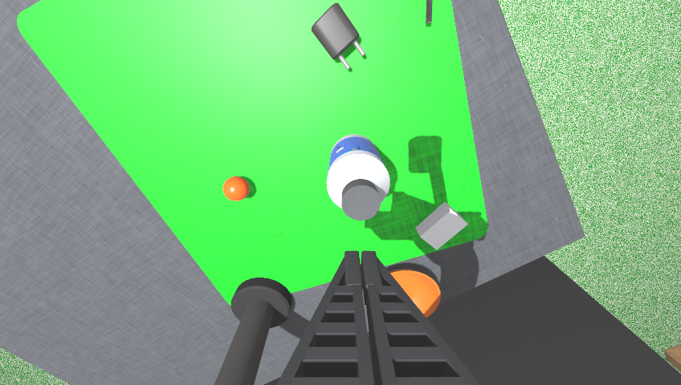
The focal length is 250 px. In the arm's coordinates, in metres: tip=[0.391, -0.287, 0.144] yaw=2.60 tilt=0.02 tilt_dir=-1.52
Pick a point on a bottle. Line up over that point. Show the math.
Bottle: at (357, 177)
Going straight down, the gripper lands at: (351, 178)
Offset right in the image ≈ 0.004 m
Offset up in the image ≈ 0.000 m
Image right, in the arm's axes = (cos(yaw), sin(yaw)) = (cos(2.60), sin(2.60)) = (-0.857, 0.516)
Image up, in the arm's axes = (-sin(yaw), cos(yaw)) = (-0.516, -0.857)
Move = offset right * image right + offset up * image up = 0.004 * (-0.857, 0.516) + 0.000 * (-0.516, -0.857) = (-0.003, 0.002) m
Goal = tip + move = (0.391, -0.287) + (-0.003, 0.002) = (0.388, -0.285) m
Distance to move = sqrt((-0.003)^2 + 0.002^2) = 0.004 m
Lined up already (within 0.02 m)? 0.004 < 0.02, so yes
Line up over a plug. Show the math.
Plug: at (336, 33)
Going straight down, the gripper lands at: (351, 178)
Offset right in the image ≈ -0.015 m
Offset up in the image ≈ 0.111 m
Image right, in the arm's axes = (cos(yaw), sin(yaw)) = (cos(2.60), sin(2.60)) = (-0.857, 0.516)
Image up, in the arm's axes = (-sin(yaw), cos(yaw)) = (-0.516, -0.857)
Move = offset right * image right + offset up * image up = -0.015 * (-0.857, 0.516) + 0.111 * (-0.516, -0.857) = (-0.044, -0.103) m
Goal = tip + move = (0.391, -0.287) + (-0.044, -0.103) = (0.347, -0.390) m
Distance to move = sqrt((-0.044)^2 + (-0.103)^2) = 0.112 m
Lined up already (within 0.02 m)? 0.112 >= 0.02, so no
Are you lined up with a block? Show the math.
Block: at (441, 225)
Going straight down, the gripper lands at: (351, 178)
Offset right in the image ≈ 0.119 m
Offset up in the image ≈ -0.094 m
Image right, in the arm's axes = (cos(yaw), sin(yaw)) = (cos(2.60), sin(2.60)) = (-0.857, 0.516)
Image up, in the arm's axes = (-sin(yaw), cos(yaw)) = (-0.516, -0.857)
Move = offset right * image right + offset up * image up = 0.119 * (-0.857, 0.516) + (-0.094) * (-0.516, -0.857) = (-0.053, 0.142) m
Goal = tip + move = (0.391, -0.287) + (-0.053, 0.142) = (0.338, -0.145) m
Distance to move = sqrt((-0.053)^2 + 0.142^2) = 0.152 m
Lined up (within 0.02 m)? 0.152 >= 0.02, so no
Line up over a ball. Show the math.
Ball: at (236, 188)
Going straight down, the gripper lands at: (351, 178)
Offset right in the image ≈ -0.129 m
Offset up in the image ≈ -0.045 m
Image right, in the arm's axes = (cos(yaw), sin(yaw)) = (cos(2.60), sin(2.60)) = (-0.857, 0.516)
Image up, in the arm's axes = (-sin(yaw), cos(yaw)) = (-0.516, -0.857)
Move = offset right * image right + offset up * image up = -0.129 * (-0.857, 0.516) + (-0.045) * (-0.516, -0.857) = (0.134, -0.028) m
Goal = tip + move = (0.391, -0.287) + (0.134, -0.028) = (0.525, -0.315) m
Distance to move = sqrt(0.134^2 + (-0.028)^2) = 0.137 m
Lined up already (within 0.02 m)? 0.137 >= 0.02, so no
